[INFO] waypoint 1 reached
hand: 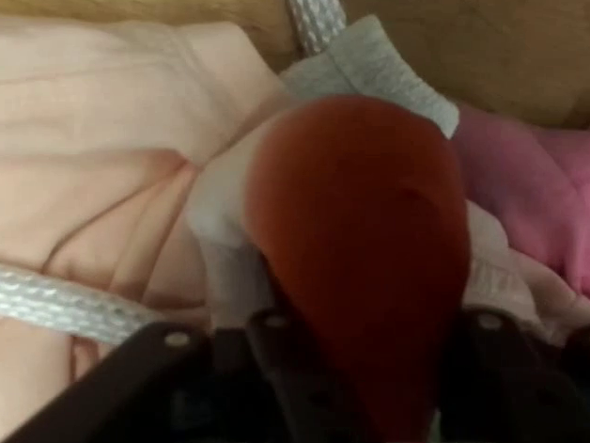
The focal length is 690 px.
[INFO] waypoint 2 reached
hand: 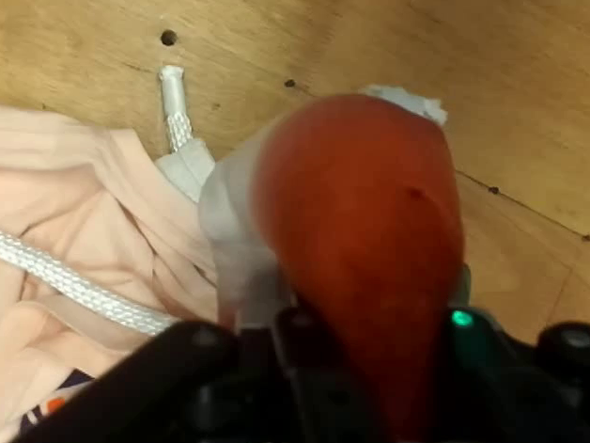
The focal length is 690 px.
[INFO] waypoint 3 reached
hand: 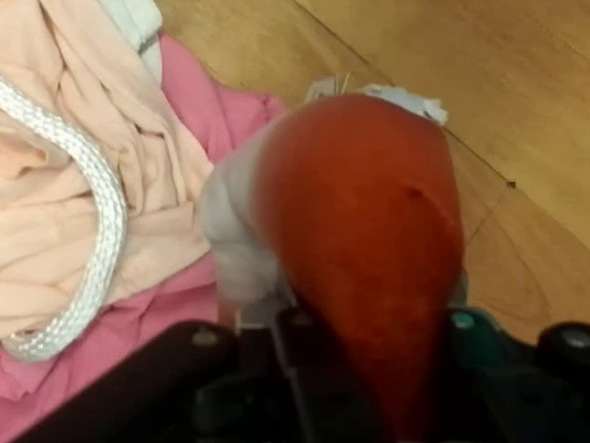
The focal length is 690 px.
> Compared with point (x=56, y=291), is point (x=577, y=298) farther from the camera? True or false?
True
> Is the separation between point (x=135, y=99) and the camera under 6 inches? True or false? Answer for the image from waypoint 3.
False
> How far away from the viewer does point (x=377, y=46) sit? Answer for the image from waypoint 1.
7.4 inches
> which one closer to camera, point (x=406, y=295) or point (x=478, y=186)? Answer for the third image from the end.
Point (x=406, y=295)
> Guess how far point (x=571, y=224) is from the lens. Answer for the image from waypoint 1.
8.1 inches
